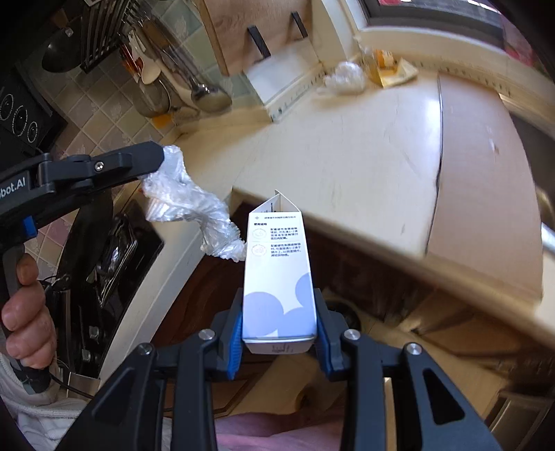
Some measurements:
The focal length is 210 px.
What's the camera's distance to the point at (290, 153)?
Answer:
About 0.335 m.
What's the camera's distance to the point at (342, 367)?
Answer:
About 0.064 m.
What's the camera's distance to the point at (184, 254)?
Answer:
About 0.334 m.
